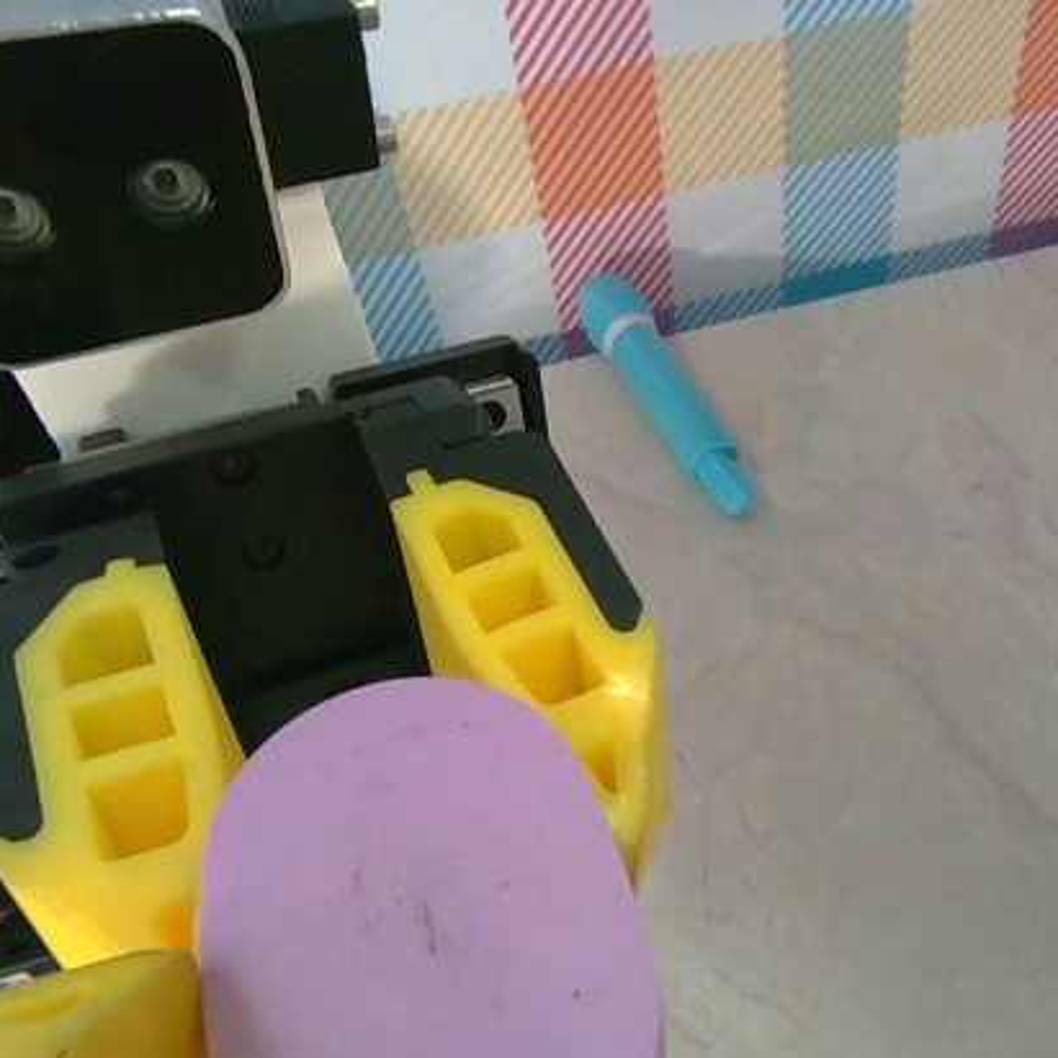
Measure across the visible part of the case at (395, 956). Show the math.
True size ≈ 4.1 cm
Edges: (202, 956), (652, 956)
Apparent size = 652 − 202 = 450 px
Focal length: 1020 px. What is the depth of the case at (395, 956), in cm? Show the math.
Distance from the camera = focal length × true size ÷ apparent size = 1020 × 4.1 ÷ 450 = 9.3 cm
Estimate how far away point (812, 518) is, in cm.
57.5
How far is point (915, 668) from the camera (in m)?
0.50
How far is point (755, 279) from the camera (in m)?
0.77
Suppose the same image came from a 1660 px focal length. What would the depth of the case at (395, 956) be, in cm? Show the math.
Distance from the camera = focal length × true size ÷ apparent size = 1660 × 4.1 ÷ 450 = 15.1 cm
